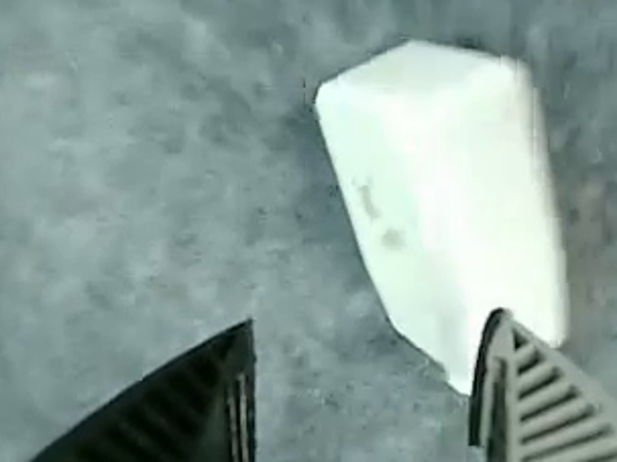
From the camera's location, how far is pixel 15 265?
17.9cm

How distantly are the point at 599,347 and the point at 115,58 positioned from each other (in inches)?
3.91

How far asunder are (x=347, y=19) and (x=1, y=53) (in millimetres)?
63

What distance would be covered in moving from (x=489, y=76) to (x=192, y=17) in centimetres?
5.2

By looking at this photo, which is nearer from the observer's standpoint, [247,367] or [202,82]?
[247,367]

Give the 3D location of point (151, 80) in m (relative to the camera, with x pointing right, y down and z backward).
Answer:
(-0.027, -0.026, -0.160)

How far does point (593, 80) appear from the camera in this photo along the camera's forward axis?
14.8 centimetres

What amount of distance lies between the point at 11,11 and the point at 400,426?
0.342ft

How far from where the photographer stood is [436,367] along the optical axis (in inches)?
6.74

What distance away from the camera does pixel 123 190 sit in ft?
0.555

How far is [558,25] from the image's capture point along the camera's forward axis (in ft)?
0.477

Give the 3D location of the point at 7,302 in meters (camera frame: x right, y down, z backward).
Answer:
(-0.060, 0.014, -0.183)

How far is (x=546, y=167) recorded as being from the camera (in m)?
0.154

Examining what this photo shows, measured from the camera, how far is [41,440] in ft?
0.633

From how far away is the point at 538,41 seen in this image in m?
0.147

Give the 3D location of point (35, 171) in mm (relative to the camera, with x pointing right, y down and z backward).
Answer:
(-51, -11, -171)

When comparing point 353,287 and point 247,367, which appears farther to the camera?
point 353,287

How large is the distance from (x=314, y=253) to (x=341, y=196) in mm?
12

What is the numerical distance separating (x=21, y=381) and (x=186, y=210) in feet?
0.178

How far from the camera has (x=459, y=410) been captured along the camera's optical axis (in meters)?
0.173

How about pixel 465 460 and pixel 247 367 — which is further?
pixel 465 460
